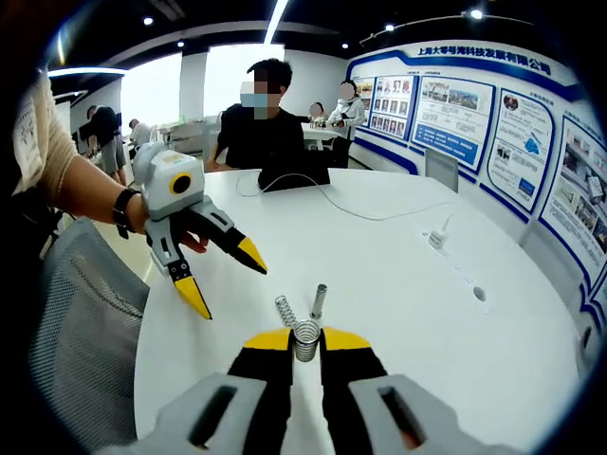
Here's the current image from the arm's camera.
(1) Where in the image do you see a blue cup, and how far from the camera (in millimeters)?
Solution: no blue cup visible
(2) Give the pixel coordinates of any table.
Solution: (379, 275)
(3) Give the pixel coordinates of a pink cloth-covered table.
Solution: not visible
